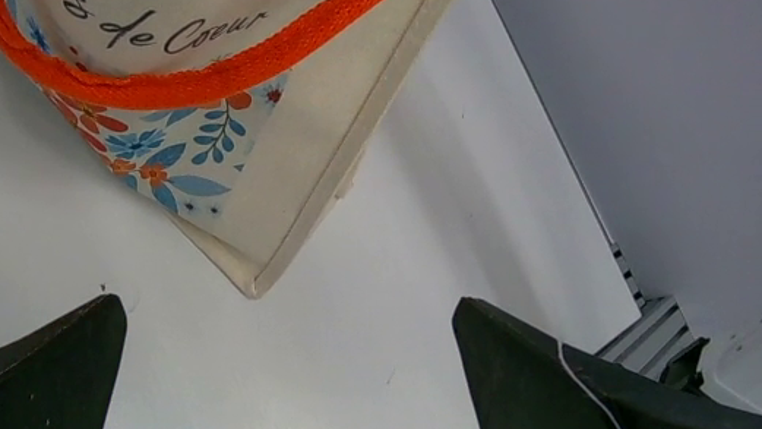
<question>In 3D, how far are the fingertips from the canvas bag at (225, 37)?</question>
<answer>0.140 meters.</answer>
